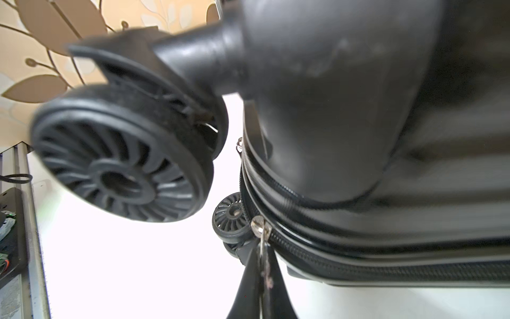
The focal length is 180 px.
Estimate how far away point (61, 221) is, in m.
0.274
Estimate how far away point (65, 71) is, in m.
0.487
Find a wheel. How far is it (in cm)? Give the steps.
Pixel: (229, 209)
Edge pixels: (222, 200), (238, 243)
Span in the image = √((238 - 222)² + (243 - 200)²) = 46 px
Real span ≈ 5.1 cm
Distance from the camera = focal length · real span / span in the image = 180 · 5.1 / 46 = 20.0 cm
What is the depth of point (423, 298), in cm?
15.0
